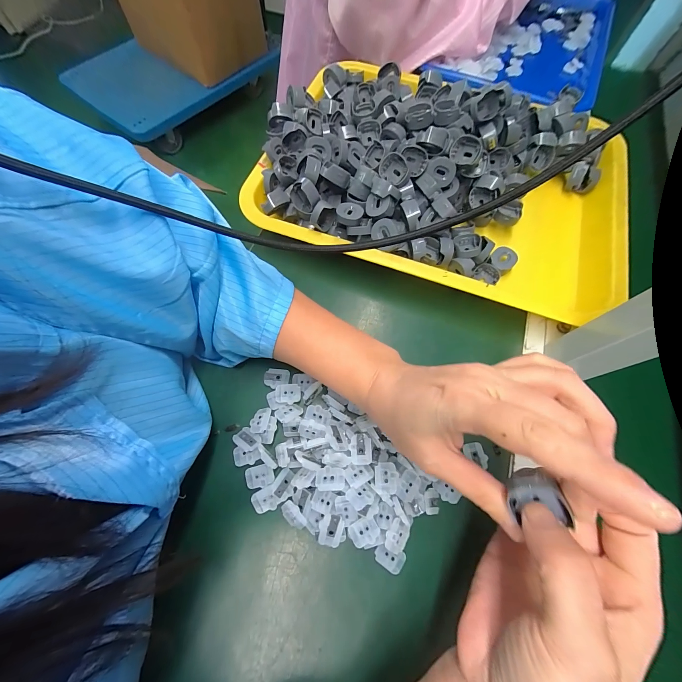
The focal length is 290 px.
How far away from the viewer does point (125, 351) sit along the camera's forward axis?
181 mm

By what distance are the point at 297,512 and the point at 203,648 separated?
0.097 metres

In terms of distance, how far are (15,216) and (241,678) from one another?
296 millimetres

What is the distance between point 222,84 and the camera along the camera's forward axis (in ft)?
4.981

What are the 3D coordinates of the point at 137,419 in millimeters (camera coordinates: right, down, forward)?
(-128, 49, 186)

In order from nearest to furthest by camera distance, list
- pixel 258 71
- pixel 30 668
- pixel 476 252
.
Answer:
1. pixel 30 668
2. pixel 476 252
3. pixel 258 71

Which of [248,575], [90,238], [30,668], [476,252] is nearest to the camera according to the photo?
[30,668]

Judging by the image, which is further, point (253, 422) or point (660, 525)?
point (253, 422)

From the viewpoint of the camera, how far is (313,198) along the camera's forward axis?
27.5cm

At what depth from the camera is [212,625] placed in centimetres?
19.7

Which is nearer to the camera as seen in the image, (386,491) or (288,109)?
(386,491)

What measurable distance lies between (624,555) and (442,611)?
0.420 feet

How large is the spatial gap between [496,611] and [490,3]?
63.1 centimetres

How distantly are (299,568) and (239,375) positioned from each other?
0.157 meters

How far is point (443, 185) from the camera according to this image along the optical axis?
29.6 cm

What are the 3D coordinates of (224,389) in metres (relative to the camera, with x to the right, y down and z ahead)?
(-0.104, 0.043, 0.263)

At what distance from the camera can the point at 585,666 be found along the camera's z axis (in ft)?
0.347

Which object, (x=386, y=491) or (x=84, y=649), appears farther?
(x=386, y=491)

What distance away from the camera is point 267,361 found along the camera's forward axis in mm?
265

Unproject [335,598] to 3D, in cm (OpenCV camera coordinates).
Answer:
(-0.4, 18.2, 20.9)

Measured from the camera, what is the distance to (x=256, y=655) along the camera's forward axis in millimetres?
196

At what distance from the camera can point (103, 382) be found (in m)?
0.174
